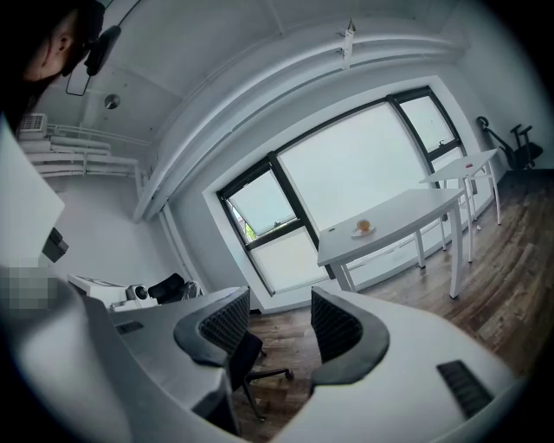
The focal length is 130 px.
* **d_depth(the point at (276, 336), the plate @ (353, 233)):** 0.4 meters
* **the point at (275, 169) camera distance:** 1.4 meters
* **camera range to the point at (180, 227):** 1.7 meters
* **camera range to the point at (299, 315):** 1.2 meters
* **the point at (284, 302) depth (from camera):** 1.5 meters
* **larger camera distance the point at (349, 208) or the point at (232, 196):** the point at (232, 196)
